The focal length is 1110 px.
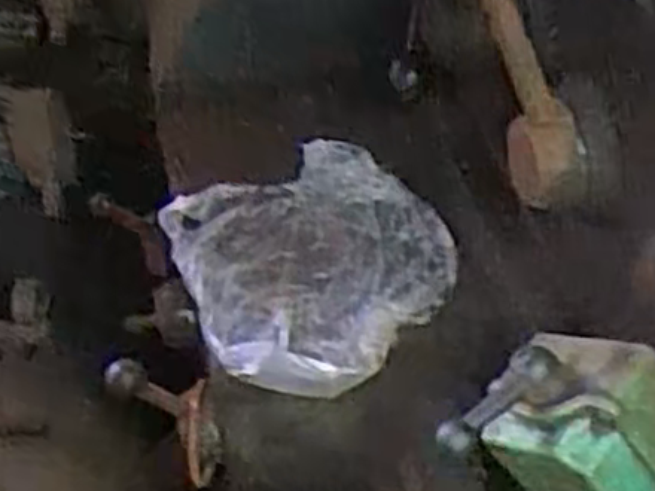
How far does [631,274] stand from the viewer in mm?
657

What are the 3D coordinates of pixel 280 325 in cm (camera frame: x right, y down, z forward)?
(-3.4, 5.8, 80.9)

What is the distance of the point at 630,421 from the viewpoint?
516mm

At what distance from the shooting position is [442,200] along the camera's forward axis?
87.3cm

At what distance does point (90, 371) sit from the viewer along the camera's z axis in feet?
3.81

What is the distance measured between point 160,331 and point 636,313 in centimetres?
47.8

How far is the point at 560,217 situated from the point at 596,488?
218mm

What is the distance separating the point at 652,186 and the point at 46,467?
2.528ft

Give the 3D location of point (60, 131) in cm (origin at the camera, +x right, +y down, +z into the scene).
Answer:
(-27.0, -11.5, 112.2)

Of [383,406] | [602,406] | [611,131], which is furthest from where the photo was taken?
[383,406]

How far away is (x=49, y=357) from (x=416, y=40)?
58.6cm

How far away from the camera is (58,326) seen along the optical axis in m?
1.16

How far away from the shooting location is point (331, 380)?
0.78m

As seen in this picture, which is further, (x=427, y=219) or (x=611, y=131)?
(x=427, y=219)

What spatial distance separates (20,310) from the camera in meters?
1.17

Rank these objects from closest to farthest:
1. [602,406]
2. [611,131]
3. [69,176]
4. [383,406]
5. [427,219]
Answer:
[602,406] < [611,131] < [383,406] < [427,219] < [69,176]

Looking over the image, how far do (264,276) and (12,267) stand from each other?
16.13 inches

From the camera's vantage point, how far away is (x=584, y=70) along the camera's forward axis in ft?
1.97

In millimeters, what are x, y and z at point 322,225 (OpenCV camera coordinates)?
(-4, -16, 895)

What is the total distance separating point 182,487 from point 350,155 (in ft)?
1.41

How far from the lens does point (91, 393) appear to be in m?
1.16

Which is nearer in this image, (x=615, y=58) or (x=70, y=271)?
(x=615, y=58)
